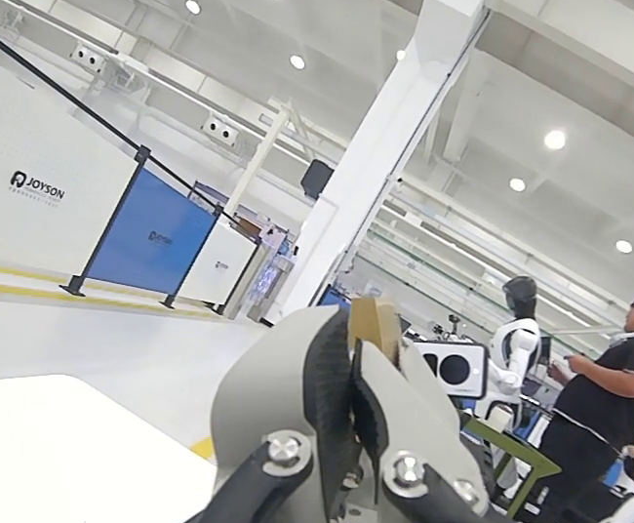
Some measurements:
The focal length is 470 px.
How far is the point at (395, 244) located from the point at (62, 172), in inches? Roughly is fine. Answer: 155in.
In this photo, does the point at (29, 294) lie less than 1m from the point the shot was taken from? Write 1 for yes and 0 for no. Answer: 0
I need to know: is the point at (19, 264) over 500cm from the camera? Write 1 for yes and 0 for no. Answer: 0
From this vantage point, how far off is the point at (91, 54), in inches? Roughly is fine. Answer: 257in.
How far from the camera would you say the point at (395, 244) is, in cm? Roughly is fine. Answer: 604cm.
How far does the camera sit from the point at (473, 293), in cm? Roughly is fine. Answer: 586cm.
